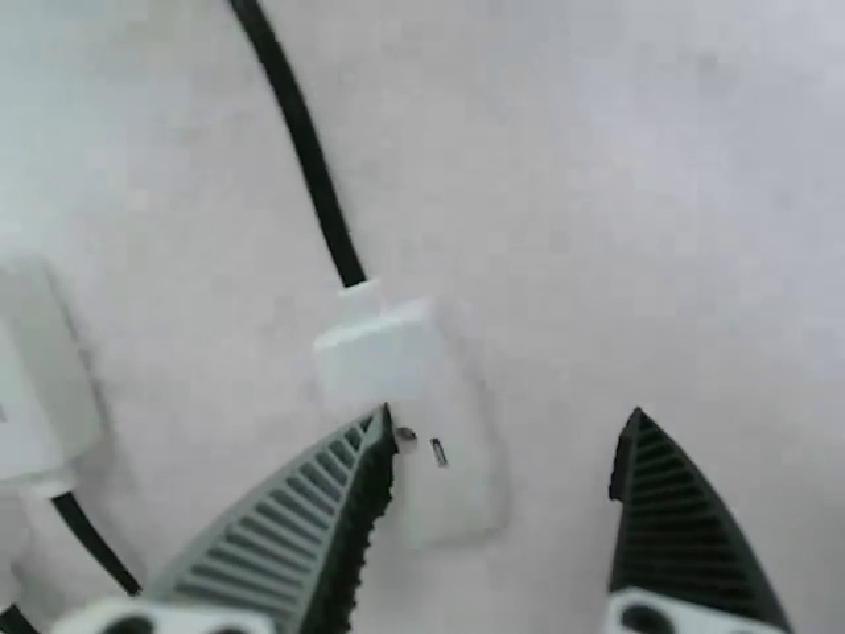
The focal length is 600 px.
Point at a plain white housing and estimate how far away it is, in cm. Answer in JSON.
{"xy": [50, 423], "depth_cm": 13.3}
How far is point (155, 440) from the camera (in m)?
0.147
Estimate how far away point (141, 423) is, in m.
0.146
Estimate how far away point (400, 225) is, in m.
0.126
